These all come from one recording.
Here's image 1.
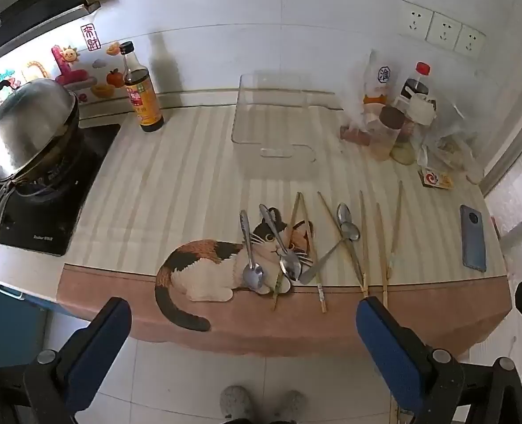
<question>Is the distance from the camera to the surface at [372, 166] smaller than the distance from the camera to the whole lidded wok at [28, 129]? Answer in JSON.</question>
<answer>{"estimate": false}</answer>
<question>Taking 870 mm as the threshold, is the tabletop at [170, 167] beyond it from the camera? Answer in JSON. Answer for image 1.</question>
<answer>{"estimate": false}</answer>
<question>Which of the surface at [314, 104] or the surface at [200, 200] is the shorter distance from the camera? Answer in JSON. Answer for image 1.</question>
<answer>{"estimate": "surface at [200, 200]"}</answer>
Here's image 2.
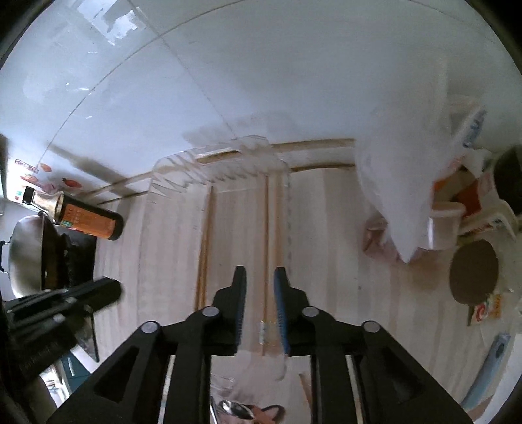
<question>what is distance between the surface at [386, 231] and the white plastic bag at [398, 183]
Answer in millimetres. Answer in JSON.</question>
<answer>{"estimate_mm": 76}</answer>
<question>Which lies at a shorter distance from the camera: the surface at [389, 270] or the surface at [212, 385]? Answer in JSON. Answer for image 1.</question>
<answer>{"estimate": "surface at [389, 270]"}</answer>
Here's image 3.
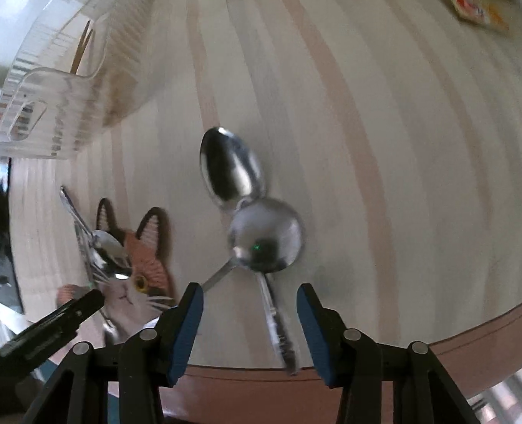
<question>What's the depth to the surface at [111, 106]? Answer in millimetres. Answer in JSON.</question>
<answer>{"estimate_mm": 156}</answer>
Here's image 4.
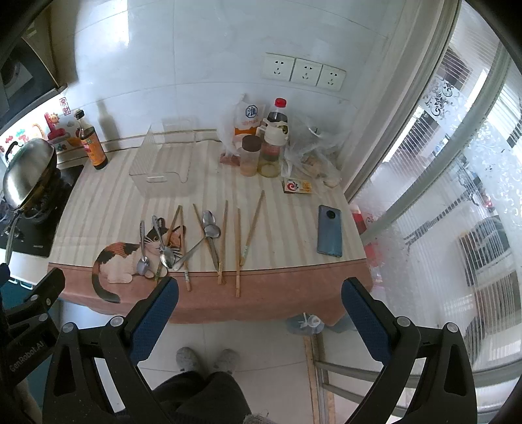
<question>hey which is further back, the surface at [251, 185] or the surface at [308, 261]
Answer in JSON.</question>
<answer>{"estimate": "surface at [251, 185]"}</answer>
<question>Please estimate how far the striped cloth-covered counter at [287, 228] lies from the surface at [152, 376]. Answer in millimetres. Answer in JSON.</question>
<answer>{"estimate_mm": 1114}</answer>
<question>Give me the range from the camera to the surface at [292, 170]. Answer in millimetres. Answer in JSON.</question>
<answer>{"estimate_mm": 590}</answer>
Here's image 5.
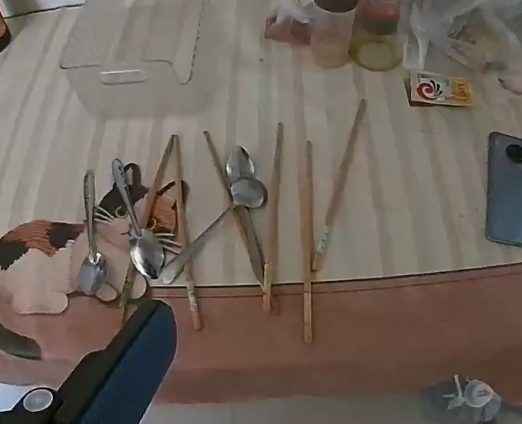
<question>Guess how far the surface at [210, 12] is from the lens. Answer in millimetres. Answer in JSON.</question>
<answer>{"estimate_mm": 598}</answer>
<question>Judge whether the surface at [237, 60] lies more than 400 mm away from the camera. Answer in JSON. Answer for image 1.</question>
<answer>{"estimate": true}</answer>
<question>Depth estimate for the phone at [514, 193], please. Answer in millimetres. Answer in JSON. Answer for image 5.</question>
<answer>{"estimate_mm": 456}</answer>
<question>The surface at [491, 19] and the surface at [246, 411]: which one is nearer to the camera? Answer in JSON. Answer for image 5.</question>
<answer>{"estimate": "surface at [491, 19]"}</answer>
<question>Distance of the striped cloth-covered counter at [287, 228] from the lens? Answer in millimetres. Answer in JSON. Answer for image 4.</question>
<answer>{"estimate_mm": 506}</answer>
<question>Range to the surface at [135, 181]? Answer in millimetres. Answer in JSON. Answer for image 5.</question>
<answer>{"estimate_mm": 488}</answer>
